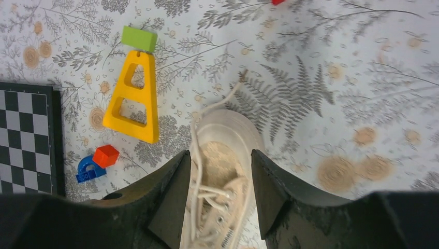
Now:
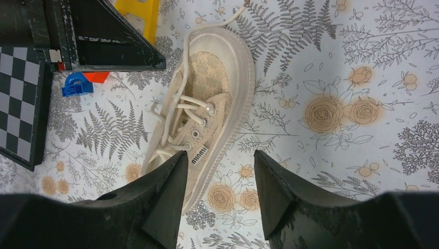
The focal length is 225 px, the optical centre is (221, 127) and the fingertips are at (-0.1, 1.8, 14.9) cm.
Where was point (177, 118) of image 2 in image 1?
[200, 207]
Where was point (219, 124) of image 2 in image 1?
[240, 204]
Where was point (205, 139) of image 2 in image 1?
[229, 222]
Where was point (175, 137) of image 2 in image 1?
[202, 228]
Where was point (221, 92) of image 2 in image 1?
[236, 175]
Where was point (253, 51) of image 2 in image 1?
[257, 123]
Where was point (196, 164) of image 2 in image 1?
[227, 247]
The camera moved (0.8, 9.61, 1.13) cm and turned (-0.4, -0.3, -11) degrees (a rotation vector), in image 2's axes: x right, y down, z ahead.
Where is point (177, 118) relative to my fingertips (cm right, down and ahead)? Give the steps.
Match in image 1: (200, 207)
Lens distortion: small
Corrected for the turn = (200, 207) rotated by (0.4, 0.3, 11) degrees = (187, 200)
Disparity in y = 200 - 118 = 82 px
Pixels from centre = 200 - 127 = 73 px
Depth = (focal length × move down - pixels from centre × move ahead) / disparity = (225 × 9.61 - 73 × 1.13) / 82 = (2162.25 - 82.49) / 82 = 2079.76 / 82 = 25.4 cm
Right of the camera = (x - centre x) × depth / focal length = (177 - 221) × 25.4 / 225 = -5.0 cm
Down from the camera = (y - centre y) × depth / focal length = (118 - 127) × 25.4 / 225 = -1.0 cm
Offset = (right, down, depth) - fingertips = (-5.0, -1.0, 25.4) - (-0.1, 1.8, 14.9) = (-4.9, -2.8, 10.5) cm
Would the fingertips close on that exact spot? no
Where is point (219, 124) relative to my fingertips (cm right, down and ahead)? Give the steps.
Match in image 1: (240, 204)
Lens distortion: small
Corrected for the turn = (240, 204) rotated by (0.4, 0.3, 11) degrees = (226, 205)
Disparity in y = 205 - 124 = 81 px
Pixels from centre = 205 - 127 = 78 px
Depth = (focal length × move down - pixels from centre × move ahead) / disparity = (225 × 9.61 - 78 × 1.13) / 81 = (2162.25 - 88.14) / 81 = 2074.11 / 81 = 25.6 cm
Right of the camera = (x - centre x) × depth / focal length = (219 - 221) × 25.6 / 225 = -0.2 cm
Down from the camera = (y - centre y) × depth / focal length = (124 - 127) × 25.6 / 225 = -0.3 cm
Offset = (right, down, depth) - fingertips = (-0.2, -0.3, 25.6) - (-0.1, 1.8, 14.9) = (-0.1, -2.1, 10.7) cm
Would the fingertips close on that exact spot? no
